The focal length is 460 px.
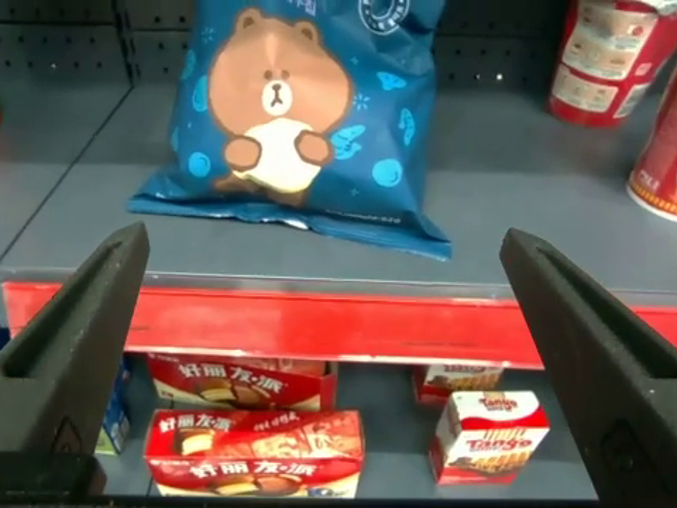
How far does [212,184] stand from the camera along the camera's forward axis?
0.282 meters

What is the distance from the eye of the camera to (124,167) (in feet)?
1.145

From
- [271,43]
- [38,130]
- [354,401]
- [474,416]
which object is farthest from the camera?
[354,401]

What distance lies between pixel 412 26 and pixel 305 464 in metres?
0.431

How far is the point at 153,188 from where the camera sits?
0.304 meters

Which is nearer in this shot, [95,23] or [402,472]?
[95,23]

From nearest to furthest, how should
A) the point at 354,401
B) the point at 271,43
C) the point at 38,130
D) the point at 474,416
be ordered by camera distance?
the point at 271,43, the point at 38,130, the point at 474,416, the point at 354,401

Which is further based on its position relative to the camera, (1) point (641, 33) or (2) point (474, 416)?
(2) point (474, 416)

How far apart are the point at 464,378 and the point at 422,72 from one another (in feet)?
1.446

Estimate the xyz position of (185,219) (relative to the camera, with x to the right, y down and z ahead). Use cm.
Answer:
(-10.4, -2.4, 30.7)

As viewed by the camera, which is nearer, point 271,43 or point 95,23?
point 271,43

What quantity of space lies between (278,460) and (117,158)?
13.56 inches

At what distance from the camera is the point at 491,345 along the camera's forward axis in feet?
0.915

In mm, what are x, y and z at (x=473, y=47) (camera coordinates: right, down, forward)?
(132, -205, 468)

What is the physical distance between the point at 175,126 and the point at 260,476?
1.294 feet

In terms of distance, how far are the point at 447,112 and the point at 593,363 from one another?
1.289ft

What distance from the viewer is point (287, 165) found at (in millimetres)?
272

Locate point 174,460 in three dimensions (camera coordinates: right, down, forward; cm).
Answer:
(-17.4, 21.9, 47.9)

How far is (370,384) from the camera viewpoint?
25.64 inches

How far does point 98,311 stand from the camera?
88mm

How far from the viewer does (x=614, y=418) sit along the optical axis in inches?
3.36

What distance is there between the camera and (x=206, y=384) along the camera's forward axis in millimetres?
597

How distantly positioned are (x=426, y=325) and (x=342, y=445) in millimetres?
283
